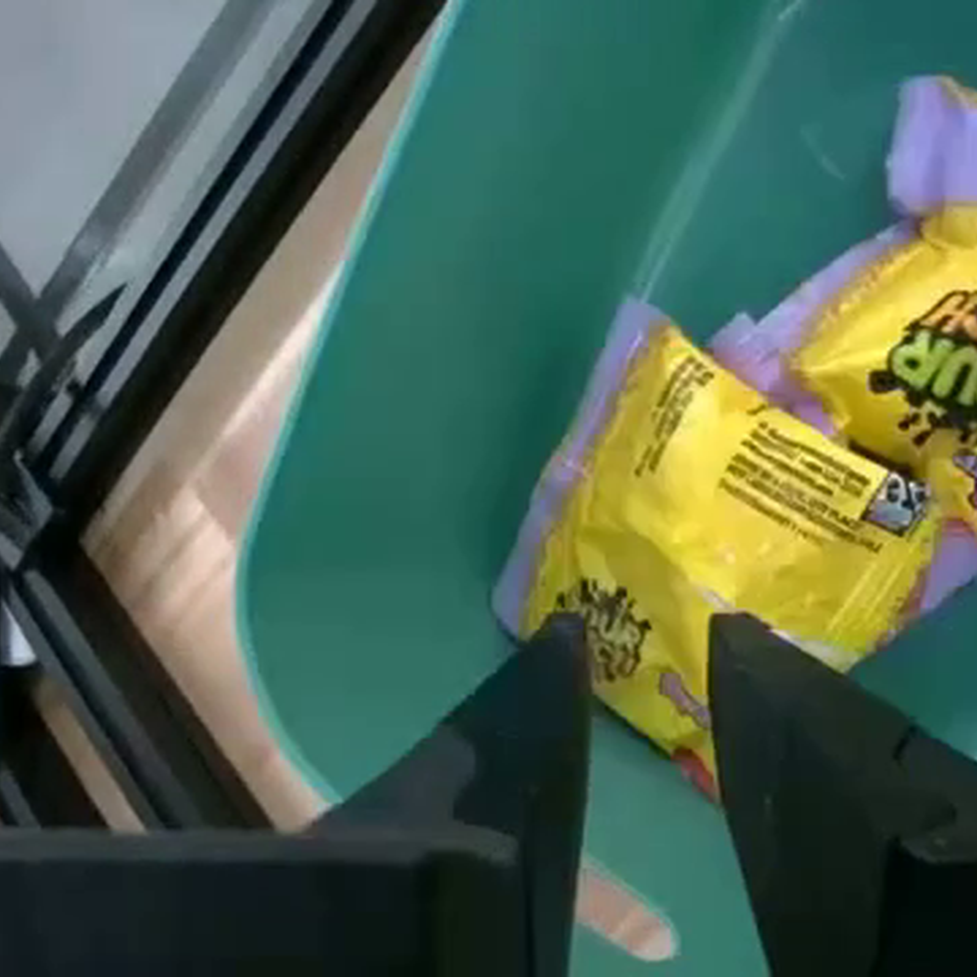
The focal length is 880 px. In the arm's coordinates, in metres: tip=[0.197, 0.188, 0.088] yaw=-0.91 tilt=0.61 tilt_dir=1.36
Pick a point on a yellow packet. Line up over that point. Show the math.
Yellow packet: at (709, 514)
Going straight down, the gripper lands at: (789, 622)
Offset right in the image ≈ -0.008 m
Offset up in the image ≈ 0.023 m
Image right, in the arm's axes = (cos(yaw), sin(yaw)) = (cos(-0.91), sin(-0.91)) = (0.614, -0.790)
Image up, in the arm's axes = (-sin(yaw), cos(yaw)) = (0.790, 0.614)
Move = offset right × image right + offset up × image up = -0.008 × (0.614, -0.790) + 0.023 × (0.790, 0.614) = (0.013, 0.020) m
Goal = tip + move = (0.197, 0.188) + (0.013, 0.020) = (0.210, 0.208) m
Distance to move = √(0.013² + 0.020²) = 0.024 m
Lined up already (within 0.02 m)? 0.024 ≥ 0.02, so no
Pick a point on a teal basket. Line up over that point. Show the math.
Teal basket: at (644, 145)
Going straight down, the gripper lands at: (789, 622)
Offset right in the image ≈ -0.022 m
Offset up in the image ≈ 0.102 m
Image right, in the arm's axes = (cos(yaw), sin(yaw)) = (cos(-0.91), sin(-0.91)) = (0.614, -0.790)
Image up, in the arm's axes = (-sin(yaw), cos(yaw)) = (0.790, 0.614)
Move = offset right × image right + offset up × image up = -0.022 × (0.614, -0.790) + 0.102 × (0.790, 0.614) = (0.067, 0.080) m
Goal = tip + move = (0.197, 0.188) + (0.067, 0.080) = (0.264, 0.268) m
Distance to move = √(0.067² + 0.080²) = 0.104 m
Lined up already (within 0.02 m)? 0.104 ≥ 0.02, so no
